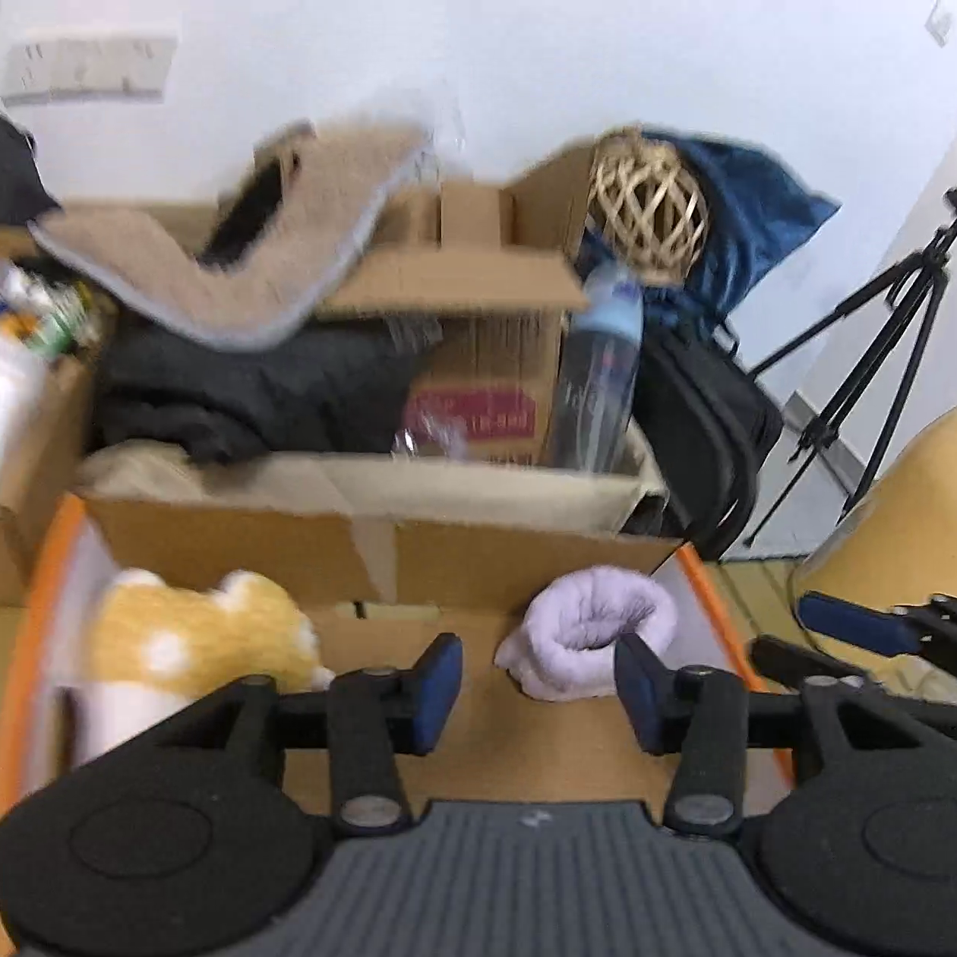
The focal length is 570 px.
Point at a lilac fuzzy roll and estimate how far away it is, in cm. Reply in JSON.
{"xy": [561, 656], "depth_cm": 26.1}
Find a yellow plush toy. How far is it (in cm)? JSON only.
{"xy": [164, 645], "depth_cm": 17.6}
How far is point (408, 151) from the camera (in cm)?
42.8
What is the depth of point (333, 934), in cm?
3.9
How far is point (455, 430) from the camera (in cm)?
42.2
